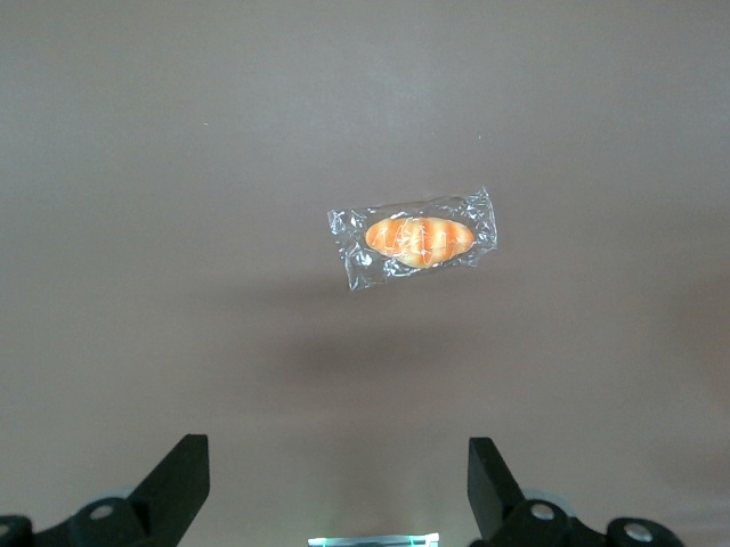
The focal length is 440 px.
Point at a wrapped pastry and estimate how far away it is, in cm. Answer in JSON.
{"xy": [416, 236], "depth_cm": 55.1}
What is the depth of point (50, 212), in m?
0.545
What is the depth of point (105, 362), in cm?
59.0
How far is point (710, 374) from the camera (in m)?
0.616
